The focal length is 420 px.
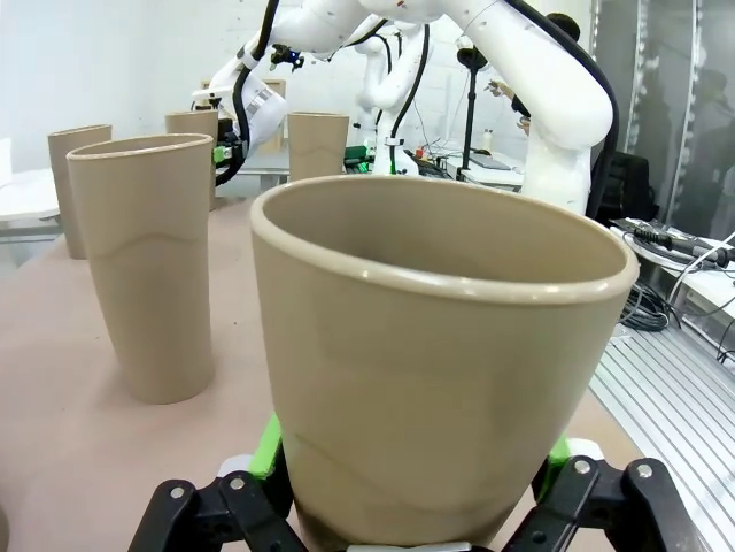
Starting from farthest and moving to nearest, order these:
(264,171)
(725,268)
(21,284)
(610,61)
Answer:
(610,61) > (264,171) > (725,268) > (21,284)

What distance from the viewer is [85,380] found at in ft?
0.82

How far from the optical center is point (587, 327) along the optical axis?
61 millimetres

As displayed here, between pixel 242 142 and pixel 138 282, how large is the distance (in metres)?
0.56

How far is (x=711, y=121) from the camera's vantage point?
2017mm

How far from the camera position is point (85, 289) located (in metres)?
0.38

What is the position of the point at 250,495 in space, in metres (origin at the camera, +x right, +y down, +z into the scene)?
(-0.029, 0.051, 0.090)

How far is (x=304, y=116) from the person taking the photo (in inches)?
20.22

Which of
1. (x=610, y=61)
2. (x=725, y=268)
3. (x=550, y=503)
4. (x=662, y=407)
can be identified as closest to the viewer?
(x=550, y=503)

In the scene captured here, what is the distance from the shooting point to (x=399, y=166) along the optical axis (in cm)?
175.1

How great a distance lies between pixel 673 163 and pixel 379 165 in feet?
7.70

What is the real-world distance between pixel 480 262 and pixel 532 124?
0.57 m

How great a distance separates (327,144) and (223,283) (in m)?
0.24

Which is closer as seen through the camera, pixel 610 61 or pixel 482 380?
pixel 482 380

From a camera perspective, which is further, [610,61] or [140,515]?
[610,61]

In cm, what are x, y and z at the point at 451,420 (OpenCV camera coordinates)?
(1.3, 2.2, 6.5)

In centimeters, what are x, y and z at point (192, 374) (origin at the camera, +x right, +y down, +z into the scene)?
(-11.5, 5.9, 25.1)

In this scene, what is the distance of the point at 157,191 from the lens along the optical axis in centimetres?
18.7

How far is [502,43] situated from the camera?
0.50 metres

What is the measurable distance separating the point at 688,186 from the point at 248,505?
332.8 cm

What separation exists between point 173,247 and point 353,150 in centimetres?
199.5

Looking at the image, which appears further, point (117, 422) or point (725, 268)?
point (725, 268)

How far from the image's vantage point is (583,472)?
0.284 feet
